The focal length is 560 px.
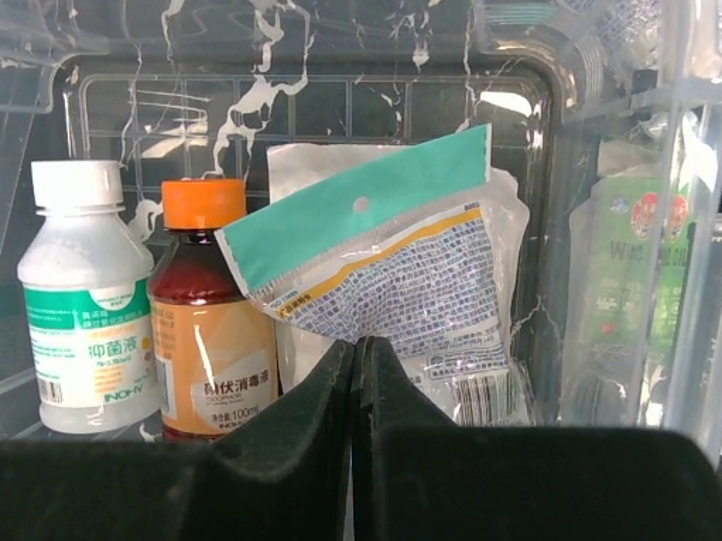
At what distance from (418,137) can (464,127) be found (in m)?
0.017

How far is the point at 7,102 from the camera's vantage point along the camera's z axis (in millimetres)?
238

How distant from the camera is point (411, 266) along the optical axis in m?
0.161

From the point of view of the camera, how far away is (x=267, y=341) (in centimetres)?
20.1

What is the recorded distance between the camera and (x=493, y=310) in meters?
0.167

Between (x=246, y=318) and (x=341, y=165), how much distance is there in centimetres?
6.5

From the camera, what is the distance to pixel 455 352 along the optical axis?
0.166 meters

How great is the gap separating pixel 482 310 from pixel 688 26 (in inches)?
4.02

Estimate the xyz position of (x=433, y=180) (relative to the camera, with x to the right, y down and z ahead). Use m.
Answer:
(0.021, -0.027, 0.165)

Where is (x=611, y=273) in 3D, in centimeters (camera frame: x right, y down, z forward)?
(8.3, 0.1, 17.9)

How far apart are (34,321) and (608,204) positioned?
20.3 centimetres

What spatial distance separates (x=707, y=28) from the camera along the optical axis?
7.5 centimetres

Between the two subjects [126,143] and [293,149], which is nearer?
[293,149]

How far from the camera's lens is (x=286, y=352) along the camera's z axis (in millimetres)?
204

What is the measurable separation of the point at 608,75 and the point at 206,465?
0.190 meters

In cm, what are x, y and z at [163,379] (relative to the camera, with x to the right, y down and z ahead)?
(-7.0, 3.9, 19.8)

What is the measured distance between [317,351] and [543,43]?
0.131 m

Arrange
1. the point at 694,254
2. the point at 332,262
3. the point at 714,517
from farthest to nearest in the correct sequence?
the point at 332,262 > the point at 694,254 > the point at 714,517

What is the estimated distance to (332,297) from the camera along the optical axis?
158 millimetres

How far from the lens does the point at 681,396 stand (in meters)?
0.086

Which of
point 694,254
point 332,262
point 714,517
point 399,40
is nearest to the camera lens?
point 714,517

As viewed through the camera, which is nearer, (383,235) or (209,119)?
(383,235)

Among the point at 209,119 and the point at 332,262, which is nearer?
the point at 332,262
